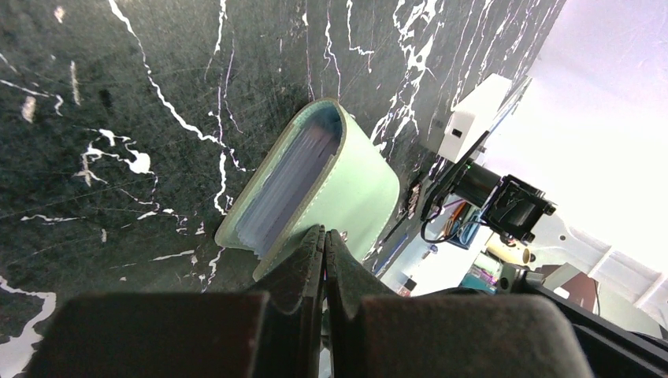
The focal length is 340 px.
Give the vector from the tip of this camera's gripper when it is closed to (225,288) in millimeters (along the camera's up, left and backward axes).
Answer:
(-30, 48, -18)

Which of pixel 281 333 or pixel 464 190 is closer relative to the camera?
pixel 281 333

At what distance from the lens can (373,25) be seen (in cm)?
14.6

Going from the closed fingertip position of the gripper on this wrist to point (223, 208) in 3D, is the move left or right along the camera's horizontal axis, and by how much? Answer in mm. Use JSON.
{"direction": "left", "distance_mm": 38}

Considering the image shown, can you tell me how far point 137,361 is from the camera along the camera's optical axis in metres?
0.030

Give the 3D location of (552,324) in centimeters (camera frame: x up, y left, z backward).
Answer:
(-1.3, -2.2, -3.2)

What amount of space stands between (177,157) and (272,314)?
79 mm

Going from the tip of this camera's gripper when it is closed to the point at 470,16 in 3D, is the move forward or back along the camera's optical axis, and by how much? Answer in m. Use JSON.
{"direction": "forward", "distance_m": 0.085}

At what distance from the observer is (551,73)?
64.0cm

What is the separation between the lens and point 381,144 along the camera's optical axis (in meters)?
0.231

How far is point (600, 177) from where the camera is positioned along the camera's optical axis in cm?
70.3

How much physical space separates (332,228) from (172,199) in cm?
6.4

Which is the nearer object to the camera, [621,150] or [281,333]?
[281,333]

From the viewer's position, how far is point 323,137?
0.139 metres

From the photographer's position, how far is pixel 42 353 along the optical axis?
31mm

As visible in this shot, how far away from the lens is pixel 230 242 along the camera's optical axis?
5.65 inches

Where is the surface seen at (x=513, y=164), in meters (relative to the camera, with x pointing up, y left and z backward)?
(0.067, -0.455, -0.831)

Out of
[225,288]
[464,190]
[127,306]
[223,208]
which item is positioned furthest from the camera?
[464,190]

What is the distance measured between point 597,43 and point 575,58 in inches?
1.48

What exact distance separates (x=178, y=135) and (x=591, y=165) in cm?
84.6

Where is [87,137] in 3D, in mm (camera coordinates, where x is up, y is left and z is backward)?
(13, 56, -78)

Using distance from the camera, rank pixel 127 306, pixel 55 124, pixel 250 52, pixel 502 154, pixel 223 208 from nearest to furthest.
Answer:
pixel 127 306
pixel 55 124
pixel 250 52
pixel 223 208
pixel 502 154

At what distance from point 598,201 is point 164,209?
0.902 m

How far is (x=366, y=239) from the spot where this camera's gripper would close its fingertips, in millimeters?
32

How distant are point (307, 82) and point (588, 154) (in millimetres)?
781

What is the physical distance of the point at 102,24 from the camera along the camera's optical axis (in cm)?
6.8

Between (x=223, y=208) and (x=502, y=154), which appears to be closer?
(x=223, y=208)
